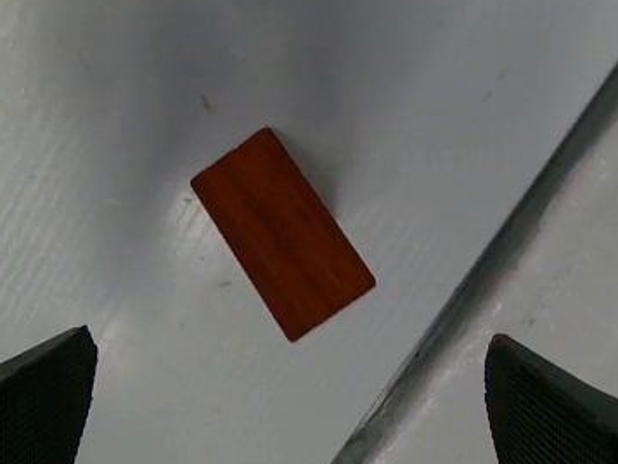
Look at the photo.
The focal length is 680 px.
Which is the far one, point column 165, row 37 or point column 421, row 463? Reply in plain English. When point column 165, row 37 and point column 421, row 463 are compared by camera distance, the farther is point column 421, row 463.
Quick one: depth of the small reddish-brown rectangular wooden block near column 283, row 232? Reply in plain English. The small reddish-brown rectangular wooden block near column 283, row 232 has a depth from the camera of 191 mm.
Please report the distance between the lens and point column 362, row 123. Reply in plain English. The depth of point column 362, row 123 is 208 mm.
I need to know: is point column 227, row 153 over 140 mm from the camera? (yes/no) Yes.
Tell which is farther away: point column 144, row 38 or point column 430, row 274. Reply in plain English. Comparing point column 430, row 274 and point column 144, row 38, the more distant object is point column 430, row 274.
What's the distance from my viewpoint to point column 255, row 118? Reply in plain English. Looking through the camera, point column 255, row 118 is about 201 mm away.
